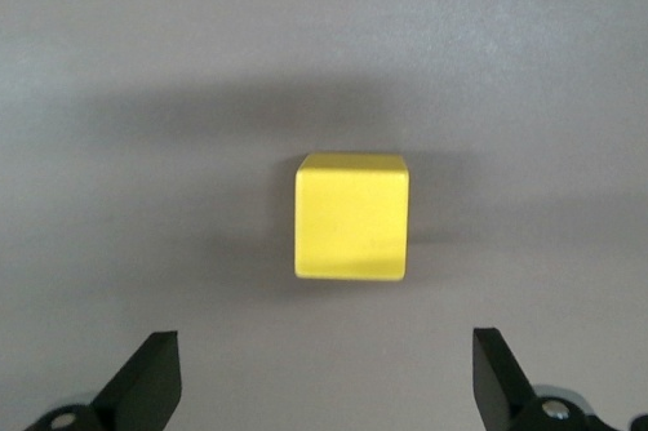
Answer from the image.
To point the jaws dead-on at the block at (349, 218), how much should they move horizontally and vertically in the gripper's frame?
0.7 centimeters to the right, 2.5 centimeters up.
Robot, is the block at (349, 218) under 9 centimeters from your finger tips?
Yes.
